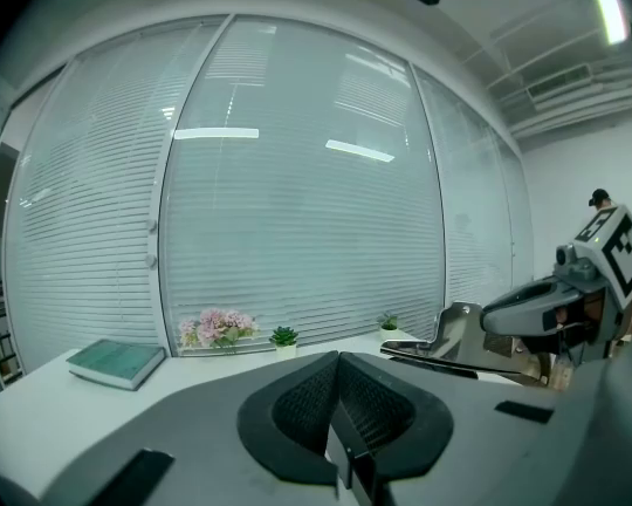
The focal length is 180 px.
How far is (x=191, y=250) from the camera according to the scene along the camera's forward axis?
0.445 metres

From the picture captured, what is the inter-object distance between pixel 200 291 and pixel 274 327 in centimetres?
23.4

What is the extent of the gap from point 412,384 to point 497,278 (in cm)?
149.5

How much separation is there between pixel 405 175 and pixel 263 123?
0.568 meters

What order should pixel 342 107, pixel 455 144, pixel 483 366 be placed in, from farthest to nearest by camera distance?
pixel 455 144, pixel 342 107, pixel 483 366

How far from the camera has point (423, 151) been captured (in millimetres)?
704

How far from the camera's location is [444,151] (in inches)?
30.02

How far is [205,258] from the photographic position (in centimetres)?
45.4

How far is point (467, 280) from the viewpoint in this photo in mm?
748

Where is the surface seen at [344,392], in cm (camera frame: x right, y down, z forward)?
(1.5, 8.2, 8.5)

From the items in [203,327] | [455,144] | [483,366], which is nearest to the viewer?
[483,366]

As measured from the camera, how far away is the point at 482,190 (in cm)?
86.8

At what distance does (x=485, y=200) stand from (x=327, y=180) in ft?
3.703

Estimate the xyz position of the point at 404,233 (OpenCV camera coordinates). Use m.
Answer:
(0.340, -0.080, 0.635)

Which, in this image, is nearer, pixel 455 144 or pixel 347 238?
pixel 347 238

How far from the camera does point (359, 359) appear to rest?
0.285 ft

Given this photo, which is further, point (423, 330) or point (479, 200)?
point (479, 200)

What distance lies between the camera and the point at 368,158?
0.612 metres

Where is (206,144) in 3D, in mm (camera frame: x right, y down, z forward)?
(-339, -337, 468)

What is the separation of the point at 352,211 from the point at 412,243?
11.22 inches

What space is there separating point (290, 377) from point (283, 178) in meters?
0.544

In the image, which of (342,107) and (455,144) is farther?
(455,144)

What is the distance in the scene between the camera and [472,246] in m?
0.776
